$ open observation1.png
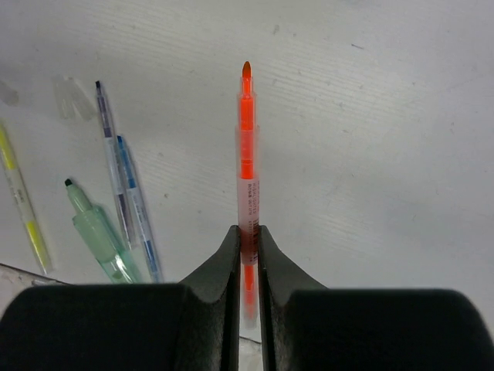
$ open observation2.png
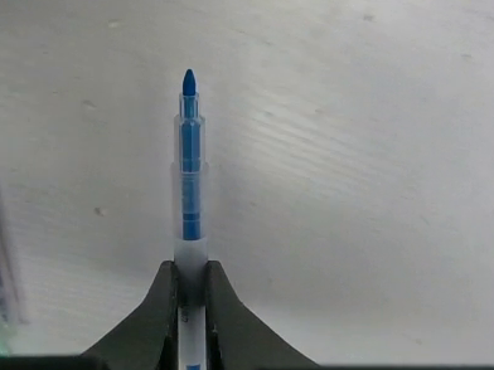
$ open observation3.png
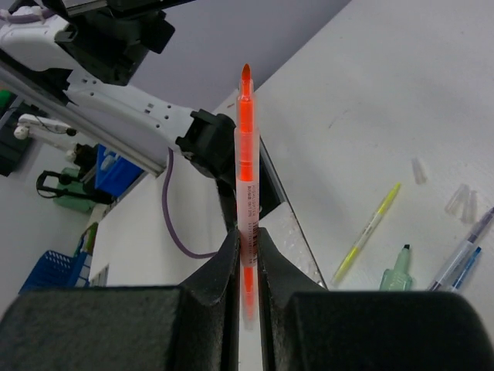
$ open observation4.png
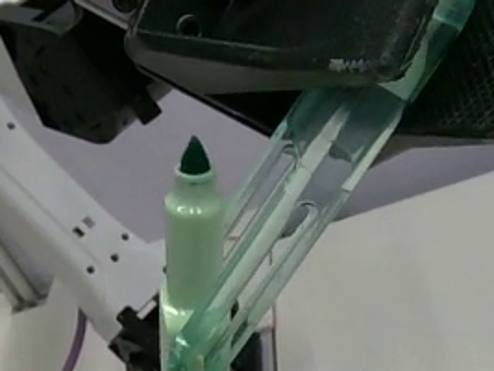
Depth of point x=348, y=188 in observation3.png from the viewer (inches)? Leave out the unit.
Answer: 16.0
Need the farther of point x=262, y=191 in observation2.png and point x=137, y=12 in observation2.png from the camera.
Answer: point x=262, y=191 in observation2.png
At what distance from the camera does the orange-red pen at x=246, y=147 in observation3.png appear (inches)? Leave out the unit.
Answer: 4.8
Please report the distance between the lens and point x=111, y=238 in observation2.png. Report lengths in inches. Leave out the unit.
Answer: 6.4
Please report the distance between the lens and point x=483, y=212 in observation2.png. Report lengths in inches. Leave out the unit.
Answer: 7.1
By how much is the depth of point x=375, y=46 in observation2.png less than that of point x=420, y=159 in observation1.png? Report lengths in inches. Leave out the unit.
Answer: 3.7
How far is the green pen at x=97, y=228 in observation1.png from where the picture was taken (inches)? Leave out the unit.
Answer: 10.3
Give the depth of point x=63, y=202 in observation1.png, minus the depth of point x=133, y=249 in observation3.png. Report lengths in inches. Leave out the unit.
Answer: -17.3
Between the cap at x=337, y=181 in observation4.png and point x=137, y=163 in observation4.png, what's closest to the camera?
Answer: cap at x=337, y=181 in observation4.png
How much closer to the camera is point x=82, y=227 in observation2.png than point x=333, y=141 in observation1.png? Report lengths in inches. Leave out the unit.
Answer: 3.3
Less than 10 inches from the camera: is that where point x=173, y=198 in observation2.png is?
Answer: Yes.
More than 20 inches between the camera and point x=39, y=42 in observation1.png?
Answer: No.
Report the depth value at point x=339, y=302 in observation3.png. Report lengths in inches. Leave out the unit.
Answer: 1.3
